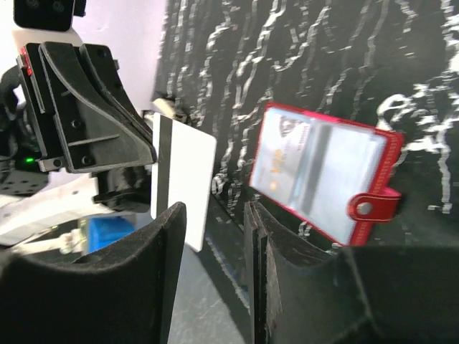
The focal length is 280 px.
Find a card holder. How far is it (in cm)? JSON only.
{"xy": [318, 160], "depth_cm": 25.8}
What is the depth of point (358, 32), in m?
0.233
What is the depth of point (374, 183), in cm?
21.5
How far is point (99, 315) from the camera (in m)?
0.053
